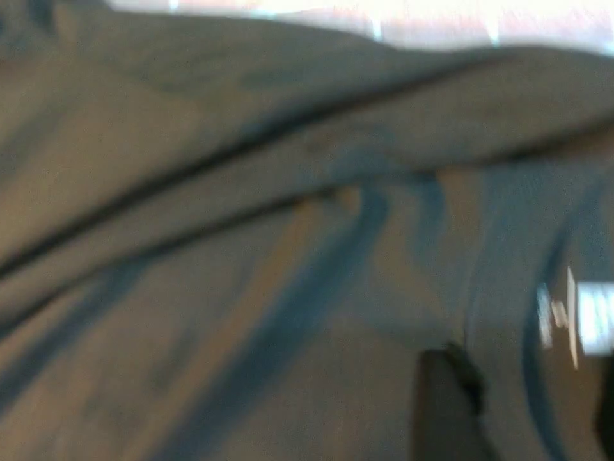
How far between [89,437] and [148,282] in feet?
0.255

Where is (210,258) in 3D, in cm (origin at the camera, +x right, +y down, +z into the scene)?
(-4.2, 1.2, 25.5)

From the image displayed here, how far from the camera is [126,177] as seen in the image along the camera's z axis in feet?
0.882

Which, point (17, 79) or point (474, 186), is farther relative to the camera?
point (17, 79)

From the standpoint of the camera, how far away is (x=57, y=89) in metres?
0.289

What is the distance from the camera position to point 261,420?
24.5 cm

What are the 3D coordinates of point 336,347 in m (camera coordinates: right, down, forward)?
(0.012, 0.048, 0.237)

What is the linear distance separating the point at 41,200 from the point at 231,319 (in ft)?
0.371

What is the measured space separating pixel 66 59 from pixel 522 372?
9.93 inches

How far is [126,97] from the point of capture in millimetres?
277

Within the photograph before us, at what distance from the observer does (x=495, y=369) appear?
22.1 centimetres

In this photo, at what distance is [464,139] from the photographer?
22.6cm

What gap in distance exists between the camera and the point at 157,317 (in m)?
0.261

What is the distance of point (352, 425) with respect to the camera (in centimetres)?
23.4

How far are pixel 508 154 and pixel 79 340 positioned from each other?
8.16 inches

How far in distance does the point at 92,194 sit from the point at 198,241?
5.8 centimetres

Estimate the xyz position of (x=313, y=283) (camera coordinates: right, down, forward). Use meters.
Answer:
(0.003, 0.022, 0.240)

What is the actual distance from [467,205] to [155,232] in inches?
5.40

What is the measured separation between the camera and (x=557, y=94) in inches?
8.64

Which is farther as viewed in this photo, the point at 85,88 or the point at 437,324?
the point at 85,88
